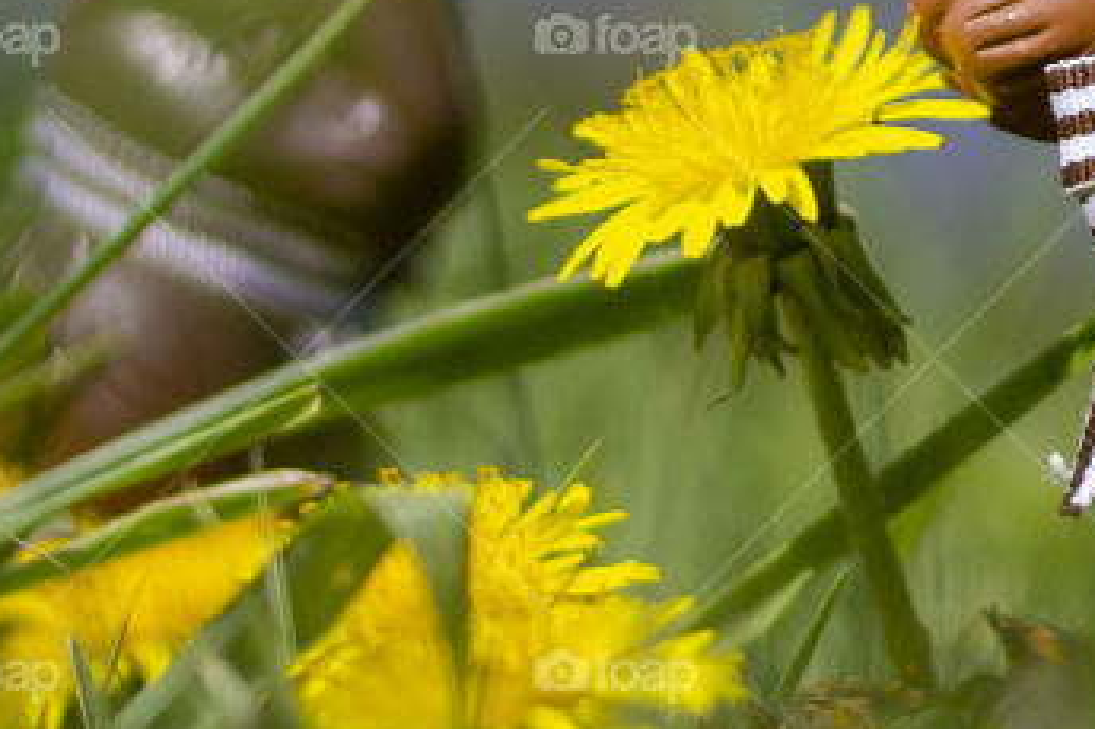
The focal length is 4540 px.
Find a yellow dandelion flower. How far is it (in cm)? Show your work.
Position in the image: (740, 138)
Endpoints: (536, 218), (927, 58)
Size in the image = sqrt((927 - 536)^2 + (218 - 58)^2) = 422 px
Real size ≈ 3.7 cm
Distance = focal length * real size / size in the image = 4540 * 3.7 / 422 = 39.8 cm
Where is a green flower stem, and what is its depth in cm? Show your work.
Position in the image: (854, 488)
Endpoints: (791, 262), (921, 682)
Size in the image = sqrt((921 - 791)^2 + (682 - 262)^2) = 440 px
Real size ≈ 3.9 cm
Distance = focal length * real size / size in the image = 4540 * 3.9 / 440 = 40.2 cm
